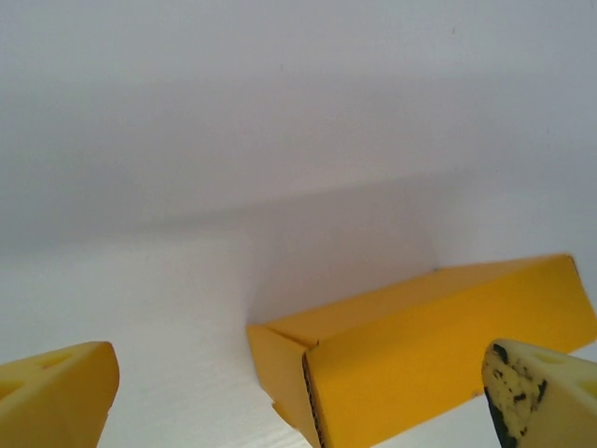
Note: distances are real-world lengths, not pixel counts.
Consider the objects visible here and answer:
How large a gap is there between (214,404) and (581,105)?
0.427 meters

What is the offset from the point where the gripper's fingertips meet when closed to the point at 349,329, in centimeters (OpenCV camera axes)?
(1.9, 0.7, 4.9)

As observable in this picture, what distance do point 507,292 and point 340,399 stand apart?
0.310 feet

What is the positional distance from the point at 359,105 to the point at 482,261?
6.18 inches

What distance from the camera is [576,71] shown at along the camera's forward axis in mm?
366

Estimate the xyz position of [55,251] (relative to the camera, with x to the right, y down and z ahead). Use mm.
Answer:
(-131, 15, 198)

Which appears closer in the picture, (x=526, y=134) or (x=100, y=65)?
(x=100, y=65)

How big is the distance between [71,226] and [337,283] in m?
0.164

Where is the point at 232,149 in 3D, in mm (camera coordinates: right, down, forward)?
(-41, -48, 239)

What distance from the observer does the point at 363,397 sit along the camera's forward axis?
0.138m

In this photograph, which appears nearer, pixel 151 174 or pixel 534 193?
pixel 151 174

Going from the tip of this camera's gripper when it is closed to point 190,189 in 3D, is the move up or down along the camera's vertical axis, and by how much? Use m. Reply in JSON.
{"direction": "up", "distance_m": 0.056}

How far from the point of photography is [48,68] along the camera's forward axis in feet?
0.691

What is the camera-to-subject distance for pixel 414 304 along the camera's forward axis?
15.7 centimetres

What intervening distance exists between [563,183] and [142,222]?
1.184 feet

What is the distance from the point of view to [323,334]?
5.76 inches

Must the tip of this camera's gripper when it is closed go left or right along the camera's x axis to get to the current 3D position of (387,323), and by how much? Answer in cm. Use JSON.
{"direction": "right", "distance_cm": 3.5}

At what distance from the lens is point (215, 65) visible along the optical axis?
24.4cm

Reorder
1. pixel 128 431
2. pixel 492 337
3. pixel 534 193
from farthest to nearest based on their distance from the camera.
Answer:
pixel 534 193 → pixel 128 431 → pixel 492 337

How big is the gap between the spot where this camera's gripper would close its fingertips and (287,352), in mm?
62

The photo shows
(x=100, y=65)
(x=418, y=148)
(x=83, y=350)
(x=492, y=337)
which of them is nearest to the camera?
(x=83, y=350)

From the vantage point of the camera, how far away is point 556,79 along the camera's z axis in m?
0.354

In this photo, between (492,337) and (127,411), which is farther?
(127,411)

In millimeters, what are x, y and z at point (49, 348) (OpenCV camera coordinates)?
(-129, 65, 190)

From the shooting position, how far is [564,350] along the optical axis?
17.3cm

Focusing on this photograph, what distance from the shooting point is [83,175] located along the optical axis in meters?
0.208

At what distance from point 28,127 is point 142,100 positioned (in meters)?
0.063
